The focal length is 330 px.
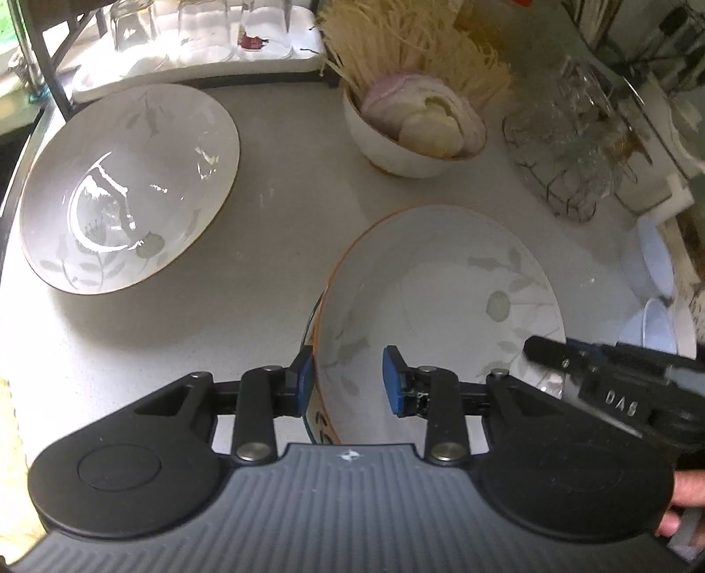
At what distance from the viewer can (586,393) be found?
14.8 centimetres

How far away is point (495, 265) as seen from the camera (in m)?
0.21

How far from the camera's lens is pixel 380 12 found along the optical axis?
0.18m

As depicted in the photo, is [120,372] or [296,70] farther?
[296,70]

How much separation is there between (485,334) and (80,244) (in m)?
0.30

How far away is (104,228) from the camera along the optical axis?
195 millimetres

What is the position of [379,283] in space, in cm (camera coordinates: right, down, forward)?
(1.5, 0.4, 19.3)

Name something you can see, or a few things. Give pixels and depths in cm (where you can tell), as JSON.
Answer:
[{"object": "counter", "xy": [282, 185], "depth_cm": 24.4}, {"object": "leaf-patterned bowl", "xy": [441, 282], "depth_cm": 21.3}, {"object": "patterned plate", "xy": [314, 423]}, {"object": "matching bowl", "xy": [128, 185], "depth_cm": 21.0}]

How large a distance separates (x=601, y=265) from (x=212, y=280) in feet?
1.36

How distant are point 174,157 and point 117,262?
97 mm

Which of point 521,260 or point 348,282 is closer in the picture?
point 348,282

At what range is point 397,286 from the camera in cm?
20.1

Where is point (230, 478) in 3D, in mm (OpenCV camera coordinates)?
(-23, 38, 51)

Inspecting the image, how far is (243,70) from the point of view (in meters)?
0.26

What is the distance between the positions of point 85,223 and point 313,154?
0.20 metres

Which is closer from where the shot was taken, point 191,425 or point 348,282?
point 191,425

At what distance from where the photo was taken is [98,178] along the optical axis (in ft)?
0.67

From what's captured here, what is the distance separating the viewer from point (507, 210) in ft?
0.99
